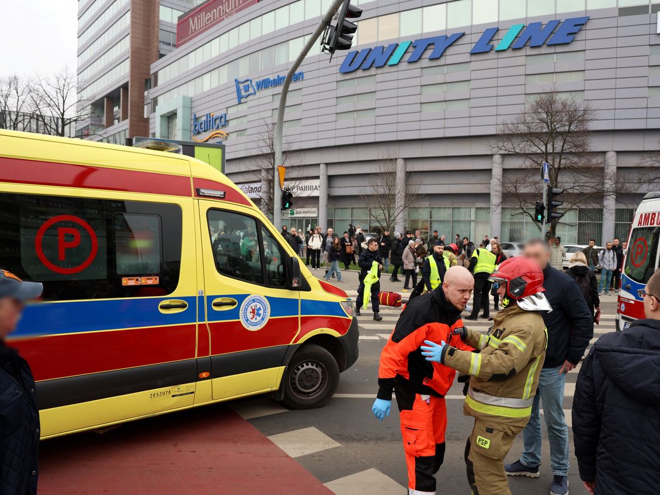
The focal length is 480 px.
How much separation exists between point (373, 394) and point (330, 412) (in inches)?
32.6

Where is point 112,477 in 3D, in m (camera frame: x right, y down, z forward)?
(-1.71, 1.81, 3.76)

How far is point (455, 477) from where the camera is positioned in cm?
396

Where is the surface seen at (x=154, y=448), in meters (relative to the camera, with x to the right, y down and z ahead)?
(-1.58, 1.81, 4.29)

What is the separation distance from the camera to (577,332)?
390cm

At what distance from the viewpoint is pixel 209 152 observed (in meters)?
14.0

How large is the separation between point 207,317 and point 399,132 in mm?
34364

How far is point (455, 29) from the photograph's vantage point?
113 ft

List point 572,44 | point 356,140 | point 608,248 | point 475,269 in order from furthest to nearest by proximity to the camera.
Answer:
point 356,140 > point 572,44 > point 608,248 > point 475,269

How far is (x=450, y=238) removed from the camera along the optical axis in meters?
37.3

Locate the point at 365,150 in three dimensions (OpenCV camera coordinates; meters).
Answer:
(2.89, -7.95, 39.04)

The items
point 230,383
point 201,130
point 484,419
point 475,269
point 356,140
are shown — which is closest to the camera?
point 484,419

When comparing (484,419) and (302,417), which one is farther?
(302,417)

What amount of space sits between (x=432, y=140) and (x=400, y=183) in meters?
3.96

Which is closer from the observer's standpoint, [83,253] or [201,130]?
[83,253]

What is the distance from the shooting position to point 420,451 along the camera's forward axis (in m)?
3.09

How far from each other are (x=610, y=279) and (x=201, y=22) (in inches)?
1961

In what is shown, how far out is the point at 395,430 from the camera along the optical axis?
16.1ft

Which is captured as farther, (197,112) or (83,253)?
(197,112)

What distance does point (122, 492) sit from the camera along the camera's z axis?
3544 mm

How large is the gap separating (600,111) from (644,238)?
94.7 ft

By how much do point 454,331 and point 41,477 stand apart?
335 centimetres

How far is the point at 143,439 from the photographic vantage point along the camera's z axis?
14.7ft
